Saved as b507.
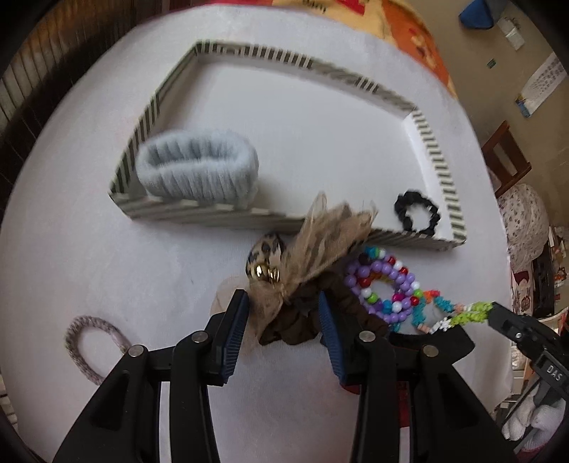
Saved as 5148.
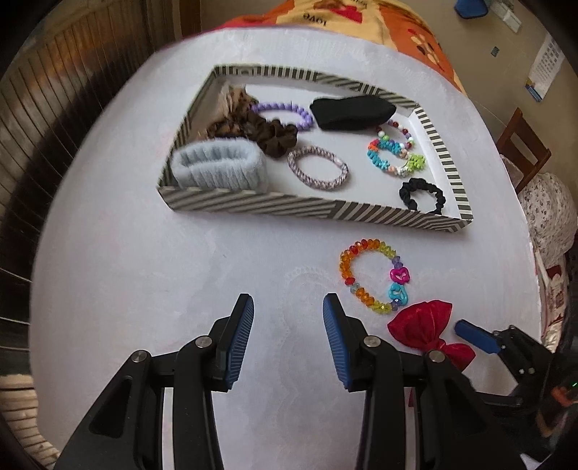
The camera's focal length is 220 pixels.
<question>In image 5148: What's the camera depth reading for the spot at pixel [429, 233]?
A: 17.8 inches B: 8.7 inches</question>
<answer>B: 8.7 inches</answer>
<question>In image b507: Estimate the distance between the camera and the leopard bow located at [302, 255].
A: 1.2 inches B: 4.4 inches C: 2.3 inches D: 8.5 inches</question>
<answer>B: 4.4 inches</answer>
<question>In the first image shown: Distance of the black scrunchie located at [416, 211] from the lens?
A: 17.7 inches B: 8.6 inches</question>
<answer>B: 8.6 inches</answer>
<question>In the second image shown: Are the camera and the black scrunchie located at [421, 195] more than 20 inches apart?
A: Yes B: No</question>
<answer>B: No</answer>
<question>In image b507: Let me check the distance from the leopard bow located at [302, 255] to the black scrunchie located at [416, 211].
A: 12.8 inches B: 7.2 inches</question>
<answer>B: 7.2 inches</answer>
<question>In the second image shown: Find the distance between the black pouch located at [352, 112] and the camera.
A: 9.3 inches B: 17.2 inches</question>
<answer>A: 9.3 inches</answer>
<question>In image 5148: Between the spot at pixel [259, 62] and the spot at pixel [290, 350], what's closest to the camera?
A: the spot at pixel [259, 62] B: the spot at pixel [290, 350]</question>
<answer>B: the spot at pixel [290, 350]</answer>
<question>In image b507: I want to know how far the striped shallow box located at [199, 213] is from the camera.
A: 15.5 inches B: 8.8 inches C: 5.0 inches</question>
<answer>C: 5.0 inches</answer>
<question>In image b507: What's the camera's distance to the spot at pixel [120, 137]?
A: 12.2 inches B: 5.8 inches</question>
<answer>B: 5.8 inches</answer>
